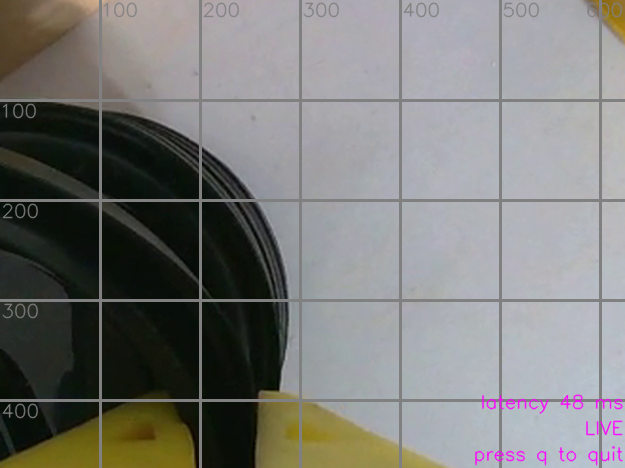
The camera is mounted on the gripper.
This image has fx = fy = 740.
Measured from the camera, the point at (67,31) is 183 millimeters away.
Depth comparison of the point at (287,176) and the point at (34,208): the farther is the point at (287,176).
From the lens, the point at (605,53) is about 181 millimeters away.
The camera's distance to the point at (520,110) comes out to 182 millimeters.
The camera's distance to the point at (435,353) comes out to 187 millimeters.
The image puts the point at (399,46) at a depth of 182 millimeters.
